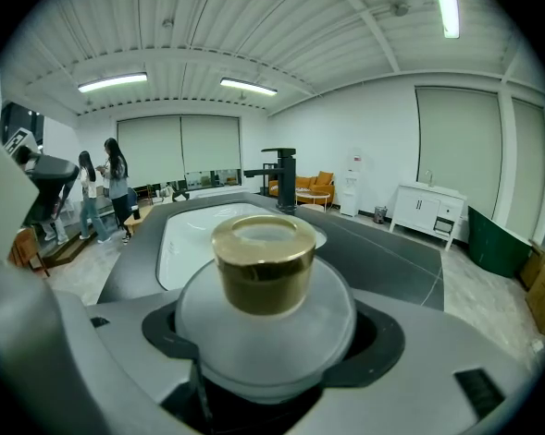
Who's closer to the camera, point (155, 113) or point (389, 149)? point (389, 149)
depth from camera for point (236, 138)
Report lengths in feet. roughly 13.3 ft
please estimate depth for point (367, 247)
Report lengths in feet. roughly 0.7 ft
What depth would a depth sensor at the camera report for point (175, 137), in feet? roughly 9.9 ft
